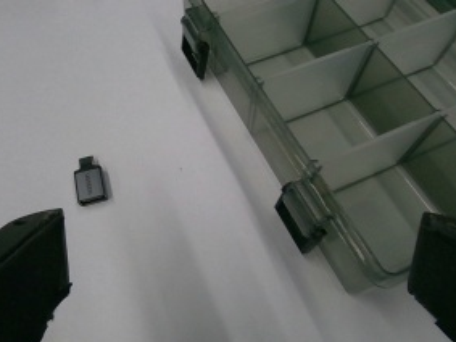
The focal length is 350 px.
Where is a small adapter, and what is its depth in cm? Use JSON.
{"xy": [91, 184], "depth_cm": 17.7}
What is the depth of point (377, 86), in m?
0.176
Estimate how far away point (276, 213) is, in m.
0.176
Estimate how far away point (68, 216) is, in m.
0.177
